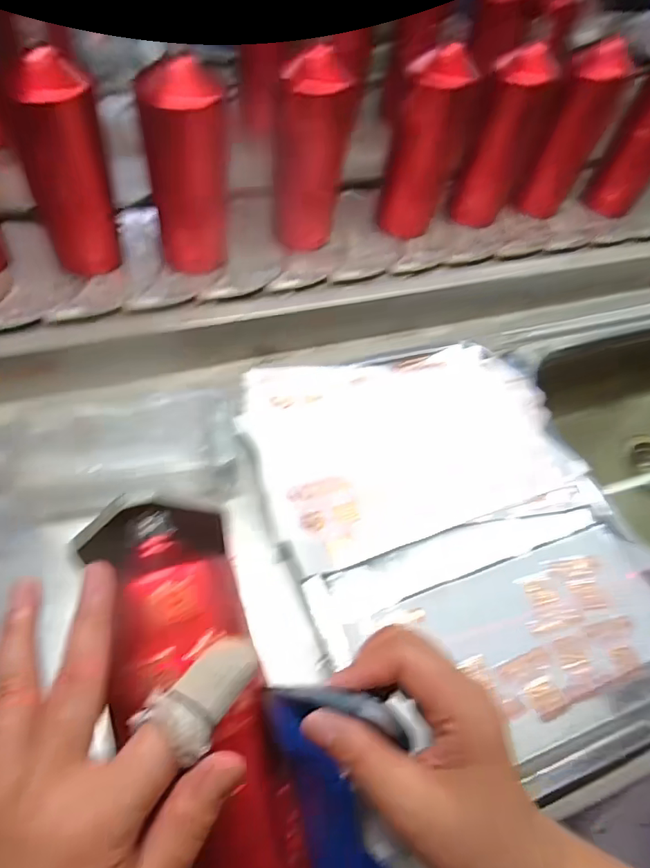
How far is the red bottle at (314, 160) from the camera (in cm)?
54.0
